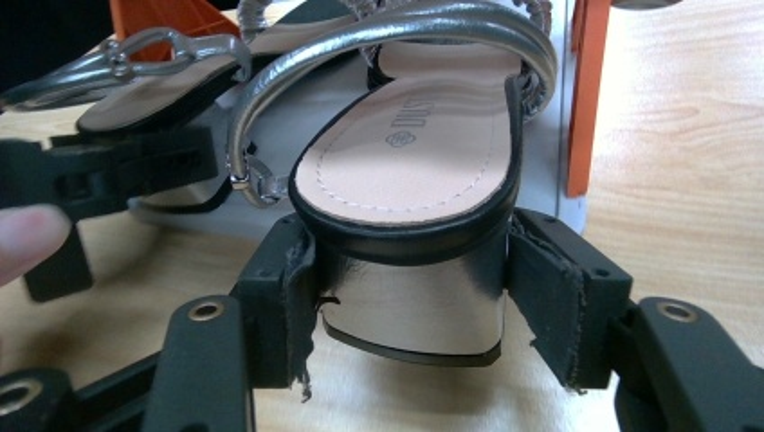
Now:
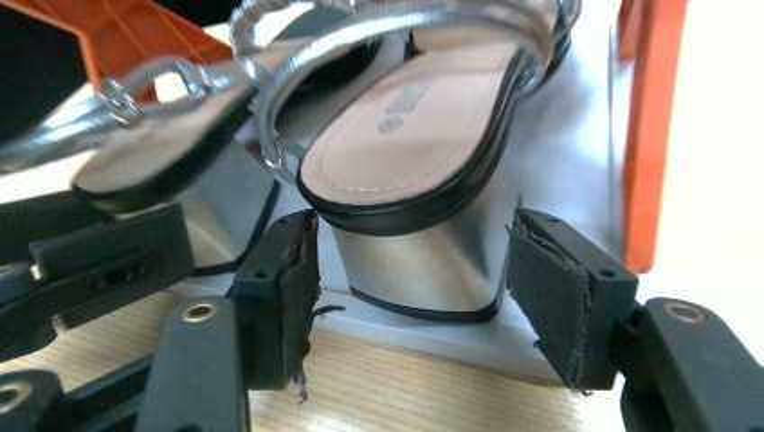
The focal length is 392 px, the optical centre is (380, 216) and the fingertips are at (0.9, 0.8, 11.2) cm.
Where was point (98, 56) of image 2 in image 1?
[124, 16]
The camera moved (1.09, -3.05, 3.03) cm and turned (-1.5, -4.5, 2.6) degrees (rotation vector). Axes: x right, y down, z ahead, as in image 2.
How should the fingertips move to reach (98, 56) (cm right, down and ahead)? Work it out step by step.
Same point in image 1: (124, 16)
Lens distortion: small
With the camera's turn undone = (124, 16) rotated by (1.5, 4.5, -2.6) degrees = (154, 24)
Shift in x = 154 − 98 = 56 px
Pixels from centre = 154 − 380 = -226 px
Depth = (focal length × move right − pixels from centre × move ahead) ÷ shift = (392 × 1.09 − (-226) × 3.03) ÷ 56 = (427.28 − (-684.78)) ÷ 56 = 1112.06 ÷ 56 = 19.9 cm
Right of the camera ≈ -14.5 cm
Down from the camera ≈ -8.2 cm
From the fingertips = (right, down, depth) − fingertips = (-14.5, -8.2, 19.9) − (0.9, 0.8, 11.2) = (-15.4, -9.0, 8.7) cm
Would the fingertips close on that exact spot? no
